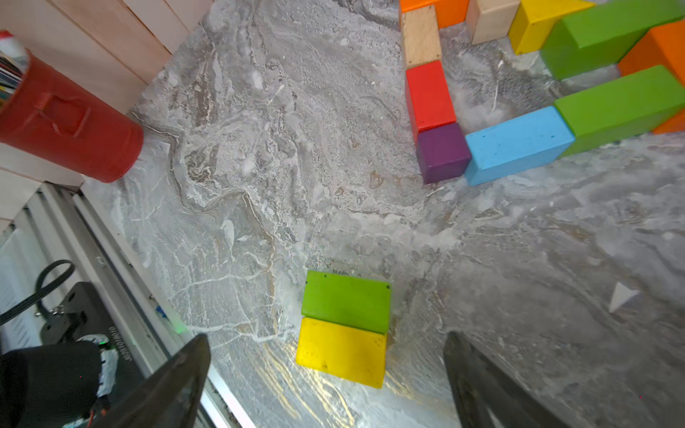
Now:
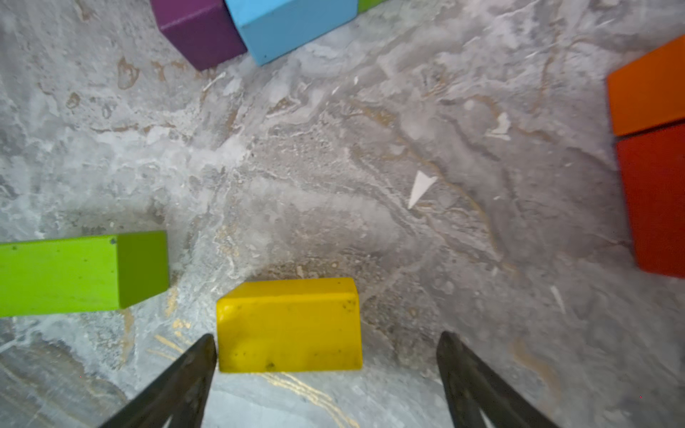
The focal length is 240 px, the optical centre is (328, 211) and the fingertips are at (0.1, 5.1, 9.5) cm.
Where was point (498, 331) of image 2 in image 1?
out of view
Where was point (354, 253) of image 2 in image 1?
[554, 339]
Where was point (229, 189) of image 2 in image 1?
[442, 265]
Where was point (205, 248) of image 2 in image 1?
[420, 303]
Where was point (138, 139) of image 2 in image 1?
[378, 220]
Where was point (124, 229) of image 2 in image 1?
[361, 276]
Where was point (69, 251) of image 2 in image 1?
[358, 286]
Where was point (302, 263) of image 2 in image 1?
[503, 335]
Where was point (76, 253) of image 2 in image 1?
[363, 288]
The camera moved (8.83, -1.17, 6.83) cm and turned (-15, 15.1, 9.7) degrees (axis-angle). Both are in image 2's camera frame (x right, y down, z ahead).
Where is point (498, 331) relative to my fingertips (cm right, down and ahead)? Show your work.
Match in image 1: out of view, so can't triangulate
Estimated depth ≈ 11.8 cm
Right of the camera ≈ 8.4 cm
Down from the camera ≈ 5.5 cm
From the fingertips = (right, down, depth) − fingertips = (8.4, 5.5, 11.8) − (0.1, 5.1, 9.5) = (8.3, 0.4, 2.3) cm
Would closing now pinch that exact spot? no
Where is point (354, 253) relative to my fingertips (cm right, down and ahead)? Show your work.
Match in image 1: (554, 339)
Lens distortion: small
With the camera's turn undone = (554, 339) rotated by (15, -15.1, -9.7) degrees = (455, 227)
Parallax in x = 455 − 354 = 101 px
Pixels from centre = 455 − 328 = 127 px
Depth = (focal length × move right − pixels from centre × move ahead) ÷ parallax = (240 × 8.83 − 127 × 6.83) ÷ 101 = (2119.2 − 867.41) ÷ 101 = 1251.79 ÷ 101 = 12.4 cm
Right of the camera = (x − centre x) × depth ÷ focal length = (354 − 328) × 12.4 ÷ 240 = 1.3 cm
Down from the camera = (y − centre y) × depth ÷ focal length = (253 − 211) × 12.4 ÷ 240 = 2.2 cm
From the fingertips = (right, down, depth) − fingertips = (1.3, 2.2, 12.4) − (0.1, 5.1, 9.5) = (1.2, -2.9, 2.9) cm
Would closing now pinch that exact spot? no
